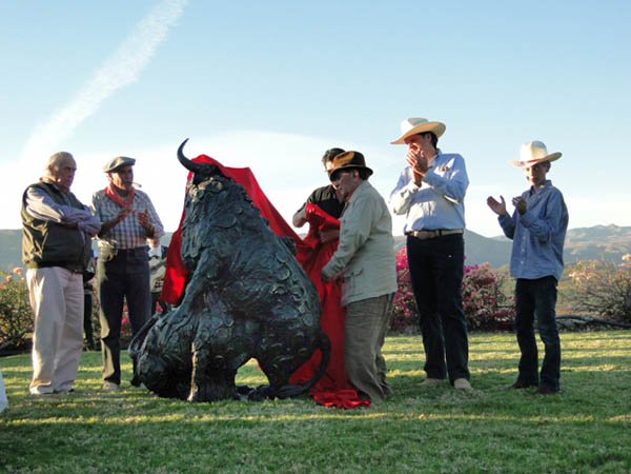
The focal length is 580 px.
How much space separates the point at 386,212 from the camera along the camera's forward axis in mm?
4996

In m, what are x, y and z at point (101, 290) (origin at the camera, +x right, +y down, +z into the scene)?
(-2.21, 0.55, 5.97)

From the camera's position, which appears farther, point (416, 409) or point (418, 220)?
point (418, 220)

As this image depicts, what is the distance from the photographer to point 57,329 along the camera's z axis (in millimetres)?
5562

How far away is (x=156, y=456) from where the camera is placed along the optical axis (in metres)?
3.31

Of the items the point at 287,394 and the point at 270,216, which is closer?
the point at 287,394

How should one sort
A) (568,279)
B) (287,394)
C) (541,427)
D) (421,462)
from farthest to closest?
(568,279)
(287,394)
(541,427)
(421,462)

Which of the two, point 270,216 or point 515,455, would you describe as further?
point 270,216

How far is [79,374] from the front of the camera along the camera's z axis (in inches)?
294

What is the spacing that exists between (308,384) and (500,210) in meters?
2.43

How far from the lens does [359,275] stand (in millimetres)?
4828

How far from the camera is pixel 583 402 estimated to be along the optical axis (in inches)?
180

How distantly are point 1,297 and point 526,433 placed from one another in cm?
1200

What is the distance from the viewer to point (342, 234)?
15.7ft

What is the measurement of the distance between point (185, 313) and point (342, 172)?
69.7 inches

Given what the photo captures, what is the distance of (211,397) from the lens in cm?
455

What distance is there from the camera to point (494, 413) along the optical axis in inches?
166

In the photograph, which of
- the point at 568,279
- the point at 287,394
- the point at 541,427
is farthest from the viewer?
the point at 568,279

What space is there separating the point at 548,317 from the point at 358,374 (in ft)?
5.66

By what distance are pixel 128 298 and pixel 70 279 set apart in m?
0.65

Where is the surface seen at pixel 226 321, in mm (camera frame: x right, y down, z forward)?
(-680, 648, 4418)

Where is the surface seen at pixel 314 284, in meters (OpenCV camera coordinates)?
(0.00, 0.43, 5.13)

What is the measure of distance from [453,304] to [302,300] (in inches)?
64.2
